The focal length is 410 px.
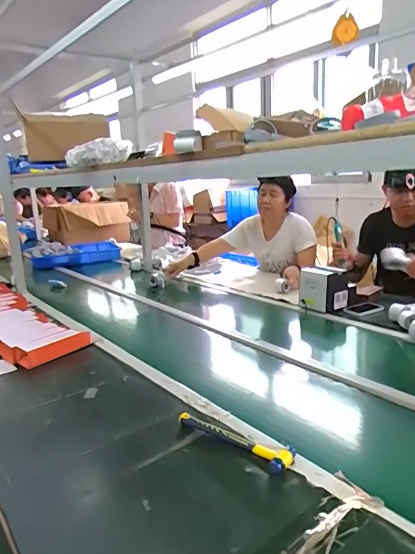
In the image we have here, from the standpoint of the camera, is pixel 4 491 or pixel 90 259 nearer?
pixel 4 491

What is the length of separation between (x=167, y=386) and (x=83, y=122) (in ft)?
4.367

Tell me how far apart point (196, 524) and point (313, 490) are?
193mm

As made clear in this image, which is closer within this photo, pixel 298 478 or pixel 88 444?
pixel 298 478

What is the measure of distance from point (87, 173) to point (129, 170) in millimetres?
287

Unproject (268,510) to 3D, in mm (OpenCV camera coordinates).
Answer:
(92, 352, 625)

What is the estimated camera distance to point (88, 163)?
1.162 m

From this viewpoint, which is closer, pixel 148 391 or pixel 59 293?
pixel 148 391

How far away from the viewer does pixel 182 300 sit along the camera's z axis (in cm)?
221.3

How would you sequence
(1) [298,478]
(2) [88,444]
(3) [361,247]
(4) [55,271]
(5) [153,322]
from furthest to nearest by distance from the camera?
(4) [55,271]
(5) [153,322]
(3) [361,247]
(2) [88,444]
(1) [298,478]

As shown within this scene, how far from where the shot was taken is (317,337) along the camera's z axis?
150.5cm

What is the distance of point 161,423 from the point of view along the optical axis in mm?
856

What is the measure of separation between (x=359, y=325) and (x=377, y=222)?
64.8 cm

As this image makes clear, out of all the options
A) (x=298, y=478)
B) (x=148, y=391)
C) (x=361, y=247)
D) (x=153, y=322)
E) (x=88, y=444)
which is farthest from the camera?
(x=153, y=322)

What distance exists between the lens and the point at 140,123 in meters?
2.171

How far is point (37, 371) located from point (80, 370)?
0.130 meters

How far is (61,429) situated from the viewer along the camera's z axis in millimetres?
872

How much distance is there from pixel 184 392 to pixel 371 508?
1.577 feet

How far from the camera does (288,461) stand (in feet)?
2.305

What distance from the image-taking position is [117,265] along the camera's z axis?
2602 millimetres

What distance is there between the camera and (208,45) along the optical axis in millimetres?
2089

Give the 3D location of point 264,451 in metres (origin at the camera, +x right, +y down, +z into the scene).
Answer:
(0.100, 0.307, 0.730)

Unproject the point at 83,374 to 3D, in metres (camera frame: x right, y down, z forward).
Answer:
(-0.329, 0.259, 1.102)
